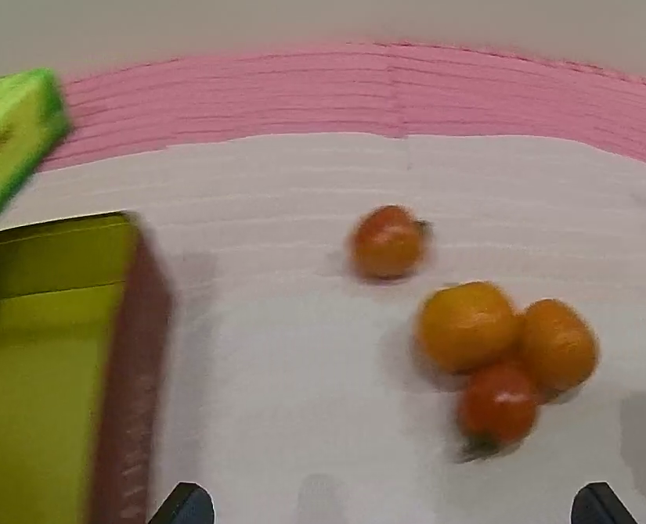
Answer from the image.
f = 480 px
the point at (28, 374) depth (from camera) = 0.197 m
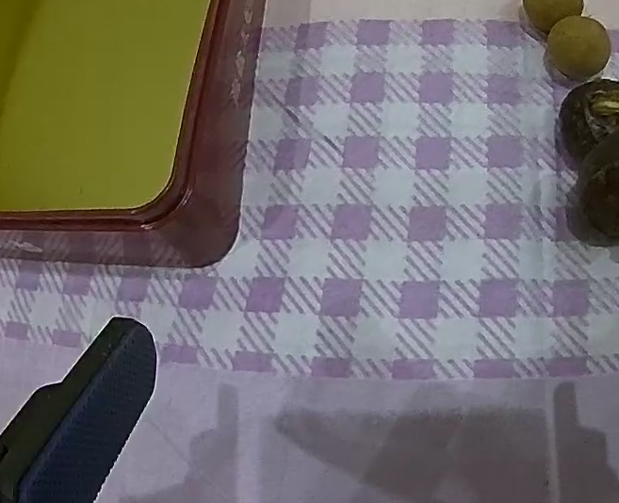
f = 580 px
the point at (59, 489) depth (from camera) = 0.080 m
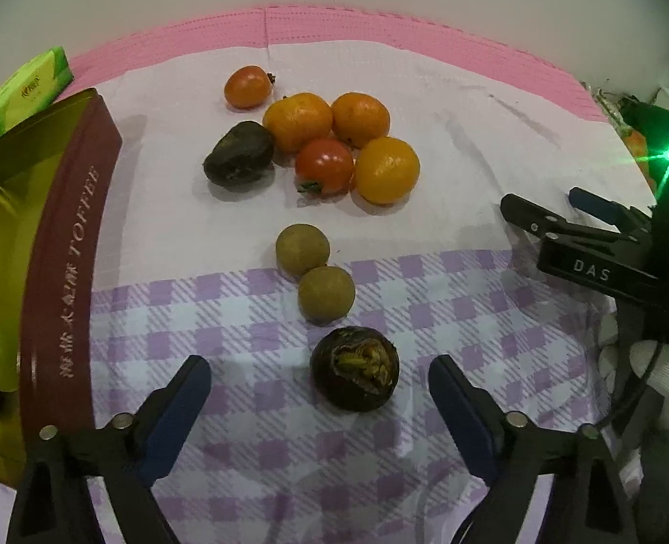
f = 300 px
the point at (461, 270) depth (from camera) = 0.157 m
